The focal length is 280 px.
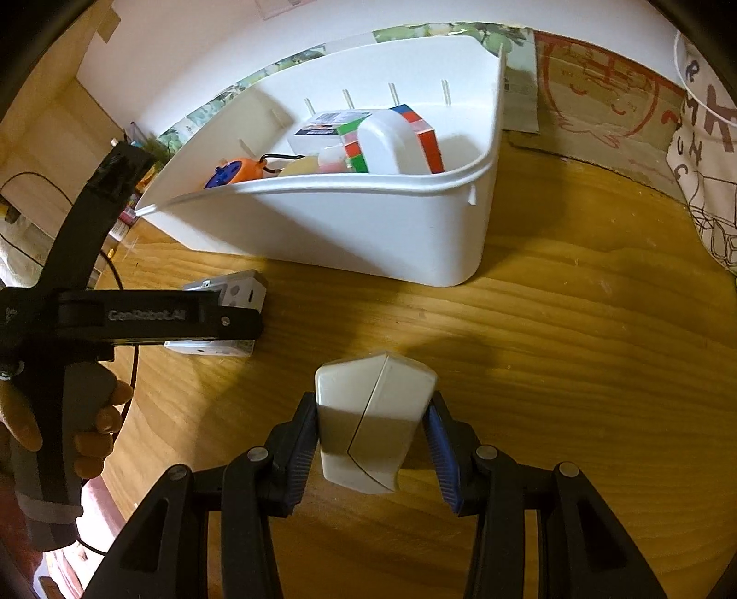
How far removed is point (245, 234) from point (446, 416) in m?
0.160

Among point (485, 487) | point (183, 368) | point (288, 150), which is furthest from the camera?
point (288, 150)

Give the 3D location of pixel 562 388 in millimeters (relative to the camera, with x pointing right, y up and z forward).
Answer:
(94, -31, 117)

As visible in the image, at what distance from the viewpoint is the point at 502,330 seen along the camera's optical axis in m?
0.138

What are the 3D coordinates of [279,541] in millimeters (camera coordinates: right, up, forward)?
(-56, -127, 126)

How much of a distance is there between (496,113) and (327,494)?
0.639 ft

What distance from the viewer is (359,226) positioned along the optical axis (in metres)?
0.118

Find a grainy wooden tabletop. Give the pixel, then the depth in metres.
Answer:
(576, 323), 0.126 metres

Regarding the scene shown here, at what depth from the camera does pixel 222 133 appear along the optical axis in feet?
0.817

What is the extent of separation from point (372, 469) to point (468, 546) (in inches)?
2.67

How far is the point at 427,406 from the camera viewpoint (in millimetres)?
103

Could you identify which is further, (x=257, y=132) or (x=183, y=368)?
(x=257, y=132)

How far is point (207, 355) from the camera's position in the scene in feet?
0.637

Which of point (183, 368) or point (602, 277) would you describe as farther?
point (183, 368)

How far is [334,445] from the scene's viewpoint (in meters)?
0.102

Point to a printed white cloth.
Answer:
[704,175]

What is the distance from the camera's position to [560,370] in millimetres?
121

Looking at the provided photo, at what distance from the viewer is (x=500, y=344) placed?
13.6 cm

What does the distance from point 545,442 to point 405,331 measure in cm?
9.5
